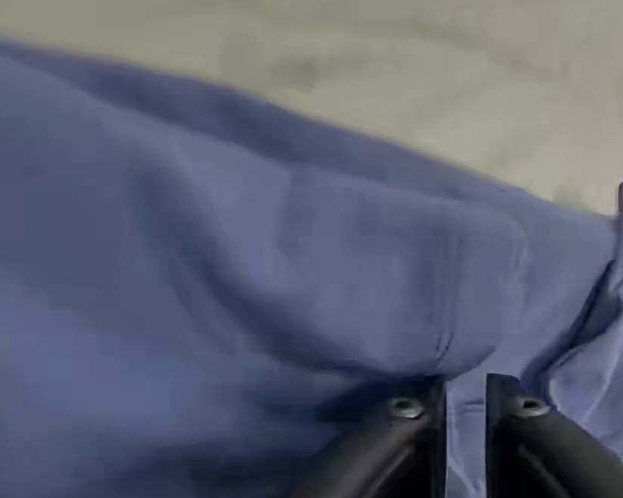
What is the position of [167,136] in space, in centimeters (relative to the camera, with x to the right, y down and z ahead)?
(-3.2, -2.3, 9.1)

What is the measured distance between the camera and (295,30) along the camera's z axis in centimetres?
11.6

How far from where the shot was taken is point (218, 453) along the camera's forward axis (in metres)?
0.10

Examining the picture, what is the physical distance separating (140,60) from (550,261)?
13.5 centimetres

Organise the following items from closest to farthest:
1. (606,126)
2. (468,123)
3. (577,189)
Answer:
(468,123), (577,189), (606,126)

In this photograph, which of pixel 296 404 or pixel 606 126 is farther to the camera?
pixel 606 126

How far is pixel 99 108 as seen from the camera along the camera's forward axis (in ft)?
0.28

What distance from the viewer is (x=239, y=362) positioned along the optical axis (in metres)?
0.10

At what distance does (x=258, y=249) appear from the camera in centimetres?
9.7

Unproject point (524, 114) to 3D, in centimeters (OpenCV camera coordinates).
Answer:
(9.9, -6.3, 17.8)

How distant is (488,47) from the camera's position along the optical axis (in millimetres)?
168

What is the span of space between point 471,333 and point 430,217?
0.03 m

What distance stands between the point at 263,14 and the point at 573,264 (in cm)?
13.3

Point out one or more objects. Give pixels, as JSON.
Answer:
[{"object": "shirt", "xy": [89, 277]}]

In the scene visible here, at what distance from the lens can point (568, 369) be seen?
5.06 inches

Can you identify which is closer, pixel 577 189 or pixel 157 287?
pixel 157 287

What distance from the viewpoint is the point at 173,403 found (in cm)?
9.6

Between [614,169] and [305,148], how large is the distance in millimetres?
247
